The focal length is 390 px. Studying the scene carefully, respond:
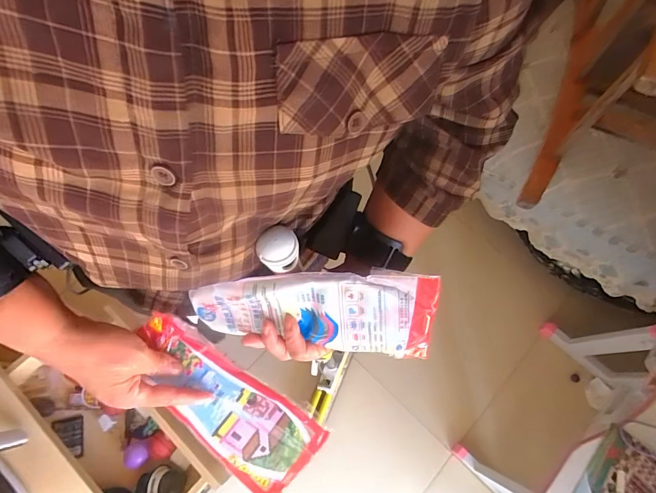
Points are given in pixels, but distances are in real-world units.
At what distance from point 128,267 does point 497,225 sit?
175.4cm

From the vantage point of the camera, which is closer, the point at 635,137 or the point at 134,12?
the point at 134,12

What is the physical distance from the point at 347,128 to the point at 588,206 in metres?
1.005

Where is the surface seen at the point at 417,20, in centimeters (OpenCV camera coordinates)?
(4.4, -11.2, 19.2)

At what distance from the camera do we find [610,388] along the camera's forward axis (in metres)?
1.225

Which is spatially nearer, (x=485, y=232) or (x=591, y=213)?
(x=591, y=213)

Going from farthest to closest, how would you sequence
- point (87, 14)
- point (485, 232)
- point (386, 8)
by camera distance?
point (485, 232)
point (386, 8)
point (87, 14)

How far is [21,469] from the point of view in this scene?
71.3 cm

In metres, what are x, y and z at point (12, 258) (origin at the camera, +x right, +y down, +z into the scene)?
(-0.239, 0.009, 0.294)

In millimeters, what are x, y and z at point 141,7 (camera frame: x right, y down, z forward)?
(-73, -94, 153)

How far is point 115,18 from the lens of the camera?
0.156 m

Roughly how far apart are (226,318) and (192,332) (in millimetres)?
43

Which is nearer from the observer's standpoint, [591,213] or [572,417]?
[591,213]

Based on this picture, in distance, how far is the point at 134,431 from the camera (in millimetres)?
902

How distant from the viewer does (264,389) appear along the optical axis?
1.327ft

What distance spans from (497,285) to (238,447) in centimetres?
151.7

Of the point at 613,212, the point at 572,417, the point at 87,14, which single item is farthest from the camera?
the point at 572,417

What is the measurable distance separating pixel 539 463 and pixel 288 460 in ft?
4.255

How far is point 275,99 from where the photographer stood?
0.624ft

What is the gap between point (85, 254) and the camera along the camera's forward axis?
0.272m

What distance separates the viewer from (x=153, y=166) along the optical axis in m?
0.198

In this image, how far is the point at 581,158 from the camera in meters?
1.013

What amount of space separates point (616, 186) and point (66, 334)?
3.819 feet
